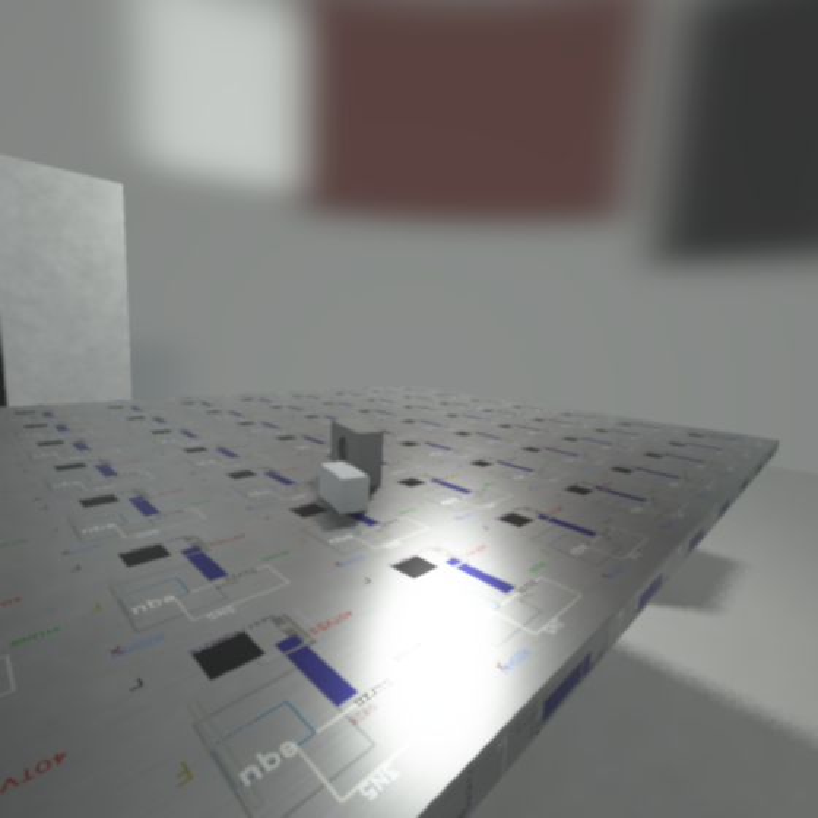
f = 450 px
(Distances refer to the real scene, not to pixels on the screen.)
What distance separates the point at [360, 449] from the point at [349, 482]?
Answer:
8.5 centimeters
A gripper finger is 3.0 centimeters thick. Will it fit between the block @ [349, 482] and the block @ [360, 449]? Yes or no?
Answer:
no
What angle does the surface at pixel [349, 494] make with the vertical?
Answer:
0°
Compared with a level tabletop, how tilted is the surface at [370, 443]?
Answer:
90°
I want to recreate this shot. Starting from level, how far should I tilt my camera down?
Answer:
9°
